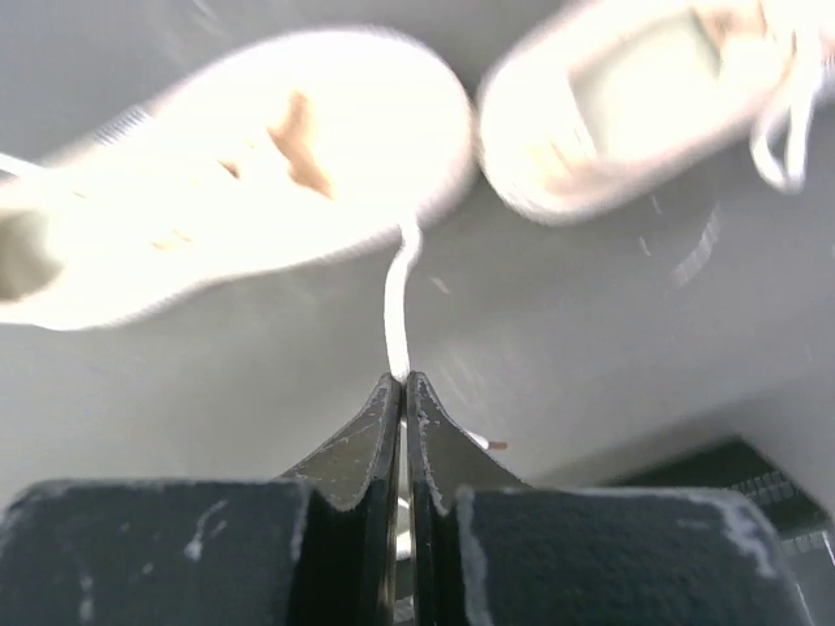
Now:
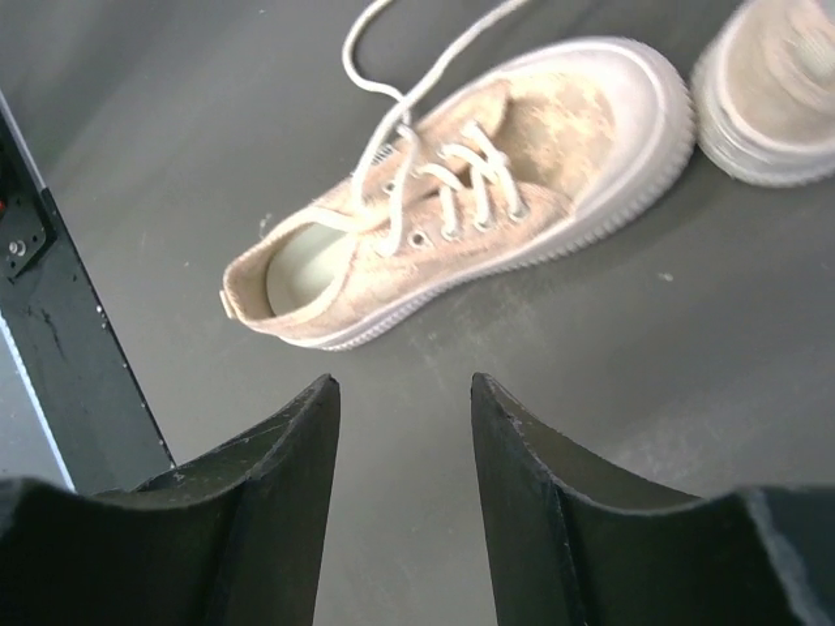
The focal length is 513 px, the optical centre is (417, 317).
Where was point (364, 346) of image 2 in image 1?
[137, 322]
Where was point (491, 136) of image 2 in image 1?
[275, 136]
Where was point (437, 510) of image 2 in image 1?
hidden
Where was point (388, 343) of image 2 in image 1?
[164, 322]
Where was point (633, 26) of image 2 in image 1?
[438, 28]
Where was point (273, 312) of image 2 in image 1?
[11, 288]
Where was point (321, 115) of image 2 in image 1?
[79, 38]
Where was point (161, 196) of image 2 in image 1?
out of view
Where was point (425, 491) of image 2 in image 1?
[204, 470]
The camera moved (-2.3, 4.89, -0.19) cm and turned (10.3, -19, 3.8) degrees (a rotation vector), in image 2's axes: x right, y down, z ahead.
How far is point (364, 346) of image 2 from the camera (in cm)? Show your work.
In image 1: (137, 322)
Lens distortion: small
With the camera's turn undone = (137, 322) rotated by (-10.3, 19, -3.8) degrees = (331, 422)
Parallax in y = 422 − 346 = 76 px
Pixels from centre = 422 − 317 = 105 px
Depth = (focal length × move down − pixels from centre × move ahead) / parallax = (513 × 4.89 − 105 × (-0.19)) / 76 = (2508.57 − (-19.95)) / 76 = 2528.52 / 76 = 33.3 cm
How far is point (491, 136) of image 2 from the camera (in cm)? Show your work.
In image 1: (275, 136)
Lens distortion: small
With the camera's turn undone = (275, 136) rotated by (-10.3, 19, -3.8) degrees = (443, 243)
Parallax in y = 243 − 136 = 107 px
Pixels from centre = 243 − 317 = -74 px
Depth = (focal length × move down − pixels from centre × move ahead) / parallax = (513 × 4.89 − (-74) × (-0.19)) / 107 = (2508.57 − 14.06) / 107 = 2494.51 / 107 = 23.3 cm
